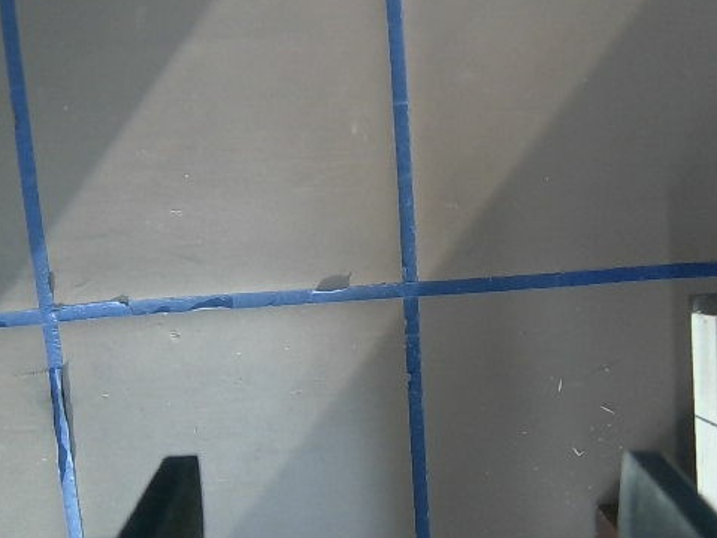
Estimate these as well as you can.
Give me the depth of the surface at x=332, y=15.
17.4 inches.
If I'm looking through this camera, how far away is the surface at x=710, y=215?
18.1 inches.
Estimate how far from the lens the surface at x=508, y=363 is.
18.4 inches.
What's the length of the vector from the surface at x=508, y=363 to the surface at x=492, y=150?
5.6 inches.
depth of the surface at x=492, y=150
17.8 inches.
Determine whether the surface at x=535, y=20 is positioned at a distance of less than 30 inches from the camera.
Yep.
